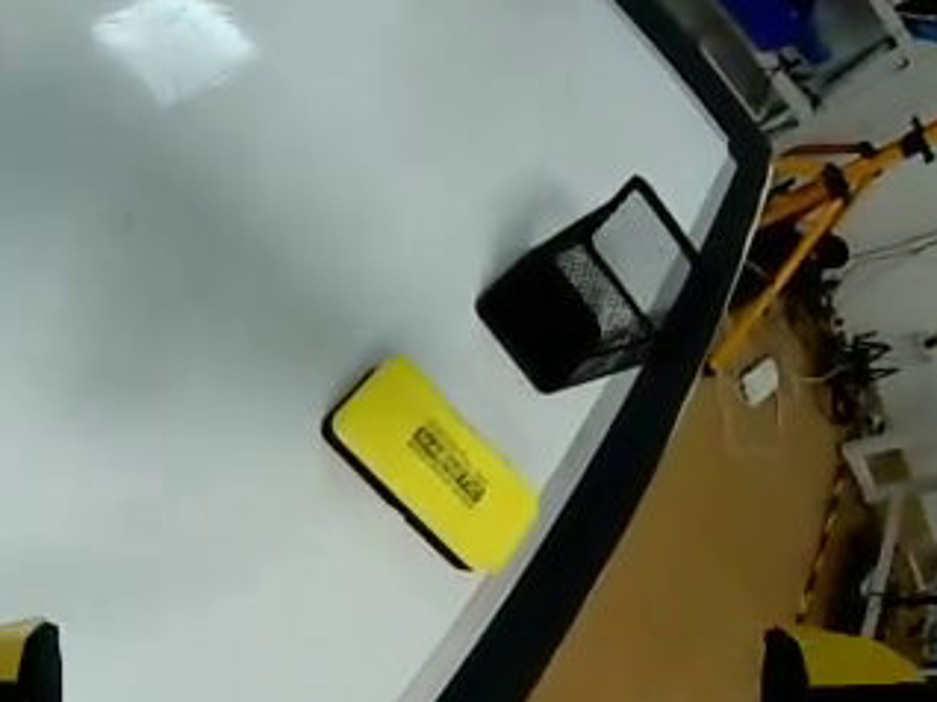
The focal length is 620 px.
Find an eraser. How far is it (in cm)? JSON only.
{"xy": [434, 461], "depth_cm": 28.8}
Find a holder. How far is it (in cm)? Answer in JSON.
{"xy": [587, 287], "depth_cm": 29.0}
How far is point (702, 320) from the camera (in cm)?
47.2
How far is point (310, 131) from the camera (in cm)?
33.3
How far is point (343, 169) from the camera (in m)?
0.337
